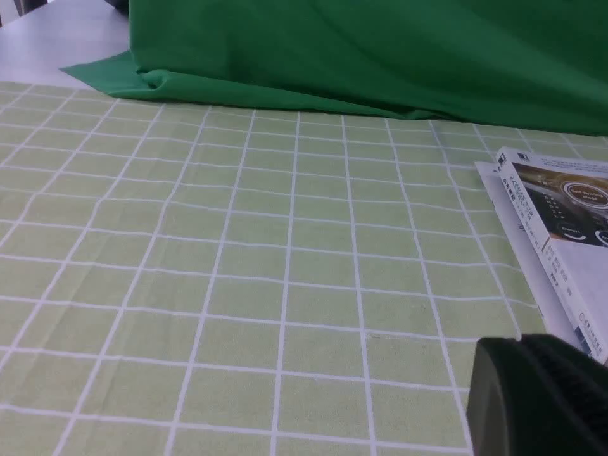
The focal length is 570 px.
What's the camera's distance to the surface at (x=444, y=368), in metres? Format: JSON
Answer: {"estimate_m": 0.323}
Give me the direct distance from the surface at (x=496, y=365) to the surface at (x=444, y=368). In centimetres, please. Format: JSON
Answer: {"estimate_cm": 23.1}
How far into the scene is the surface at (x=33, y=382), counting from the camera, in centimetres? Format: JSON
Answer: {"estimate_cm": 29.2}
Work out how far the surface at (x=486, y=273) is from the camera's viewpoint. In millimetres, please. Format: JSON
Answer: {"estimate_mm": 400}
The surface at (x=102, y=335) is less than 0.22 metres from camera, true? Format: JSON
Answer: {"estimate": false}
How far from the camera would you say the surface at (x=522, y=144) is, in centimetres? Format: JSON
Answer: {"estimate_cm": 59.3}
